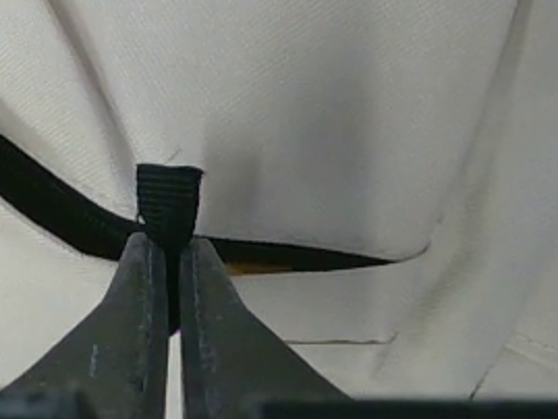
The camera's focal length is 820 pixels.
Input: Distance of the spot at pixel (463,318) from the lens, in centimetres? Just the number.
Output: 19.3
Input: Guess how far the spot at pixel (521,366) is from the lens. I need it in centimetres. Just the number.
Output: 19.9
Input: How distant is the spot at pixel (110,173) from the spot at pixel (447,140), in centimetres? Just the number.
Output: 7.4
